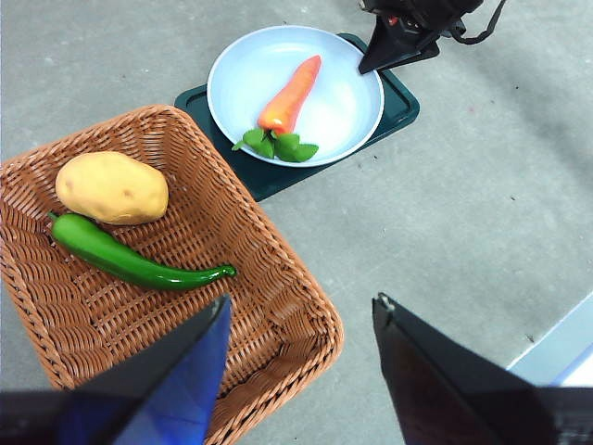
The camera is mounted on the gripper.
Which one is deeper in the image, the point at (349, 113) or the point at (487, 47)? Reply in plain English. It's the point at (487, 47).
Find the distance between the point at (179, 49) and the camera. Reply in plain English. Close to 21.0 inches.
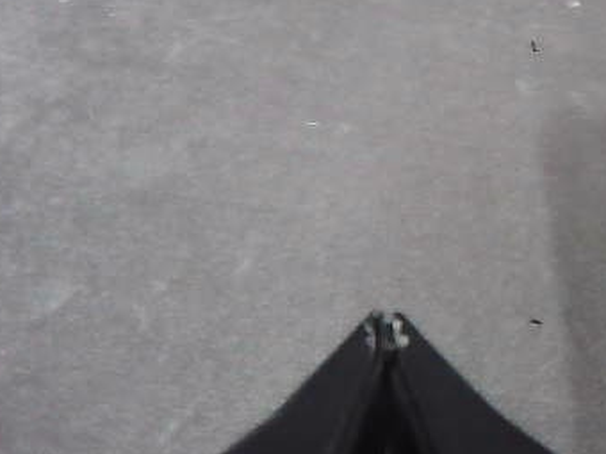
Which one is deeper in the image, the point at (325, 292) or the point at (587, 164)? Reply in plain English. It's the point at (587, 164).
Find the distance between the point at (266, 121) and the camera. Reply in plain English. Close to 15.9 inches.
